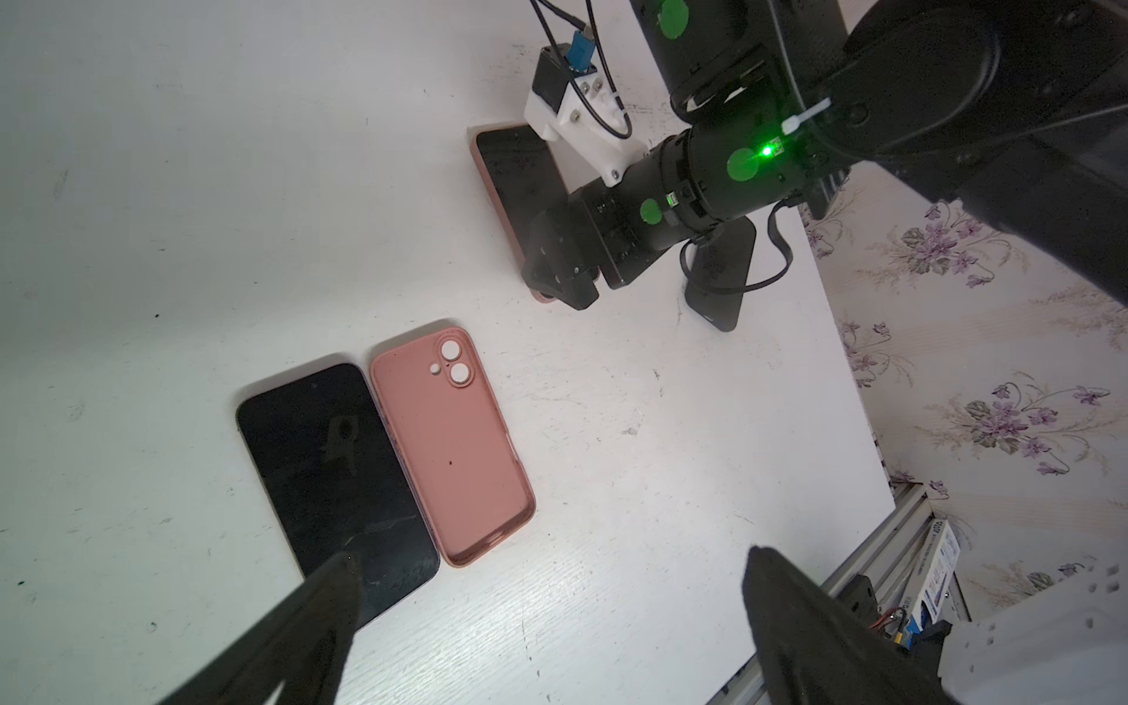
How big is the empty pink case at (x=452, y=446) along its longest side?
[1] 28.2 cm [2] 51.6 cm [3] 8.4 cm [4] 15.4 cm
[4]
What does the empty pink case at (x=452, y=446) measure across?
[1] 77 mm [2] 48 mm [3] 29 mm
[1]
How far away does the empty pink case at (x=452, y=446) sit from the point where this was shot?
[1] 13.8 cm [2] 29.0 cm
[2]
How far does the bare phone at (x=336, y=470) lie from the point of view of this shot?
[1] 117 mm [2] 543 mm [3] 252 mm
[3]
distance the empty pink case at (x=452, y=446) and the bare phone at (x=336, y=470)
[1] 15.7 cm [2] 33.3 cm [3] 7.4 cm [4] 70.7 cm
[3]
